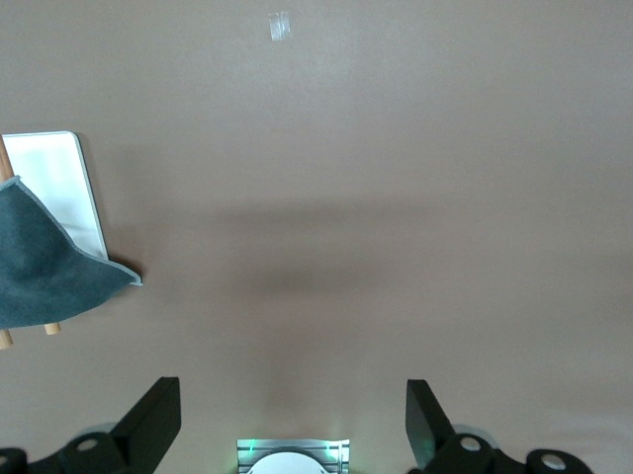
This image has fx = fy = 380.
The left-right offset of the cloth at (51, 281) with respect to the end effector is three hundred nine millimetres to the left.
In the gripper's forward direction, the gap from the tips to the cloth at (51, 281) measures two hundred eighty-eight millimetres.
